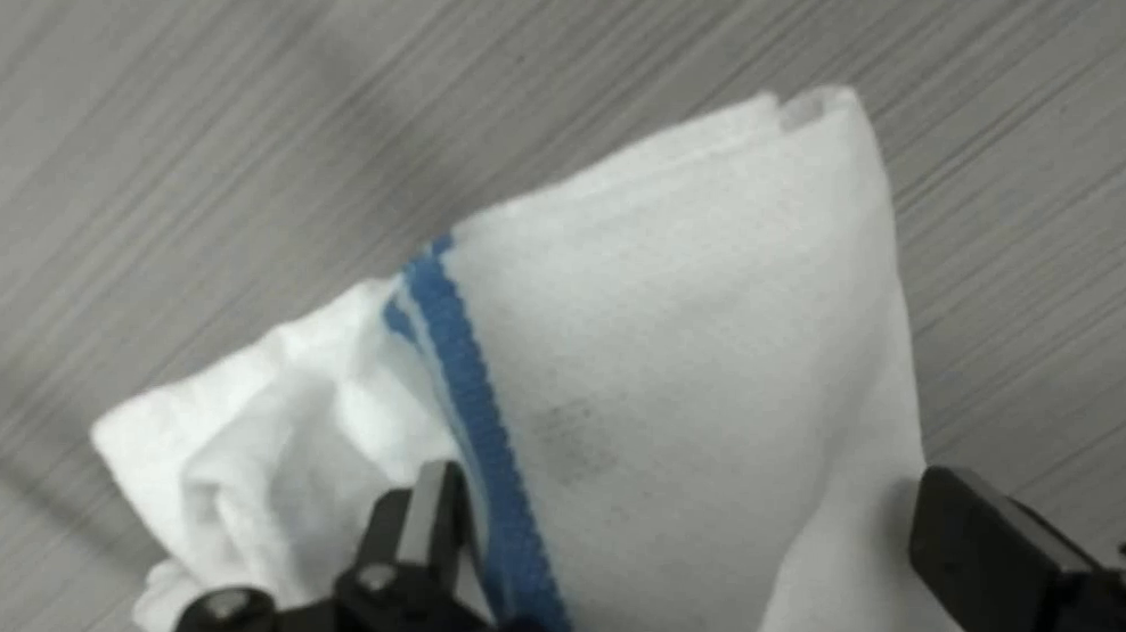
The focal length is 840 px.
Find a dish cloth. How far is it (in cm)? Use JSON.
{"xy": [634, 345], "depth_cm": 12.6}
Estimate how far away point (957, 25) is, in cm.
13.3
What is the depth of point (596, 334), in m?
0.125
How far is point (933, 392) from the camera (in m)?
0.161
